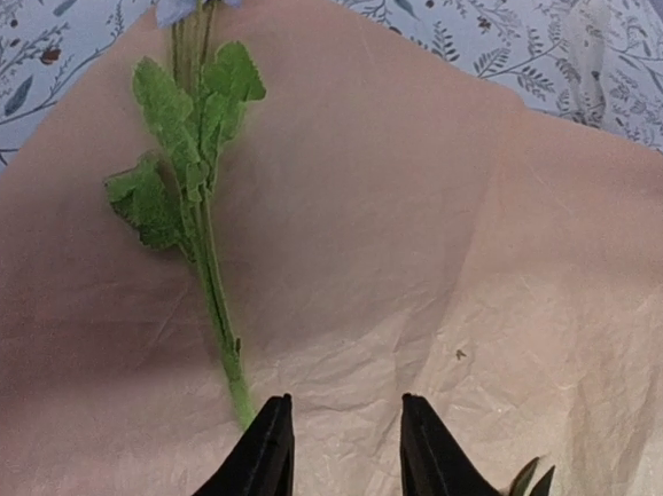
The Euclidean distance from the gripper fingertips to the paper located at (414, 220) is 129 millimeters.
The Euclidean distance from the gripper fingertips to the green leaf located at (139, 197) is 141 millimeters.
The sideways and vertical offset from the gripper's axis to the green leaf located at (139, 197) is 101 millimeters left and 21 millimeters up.
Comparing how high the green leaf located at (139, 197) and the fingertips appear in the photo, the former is higher.
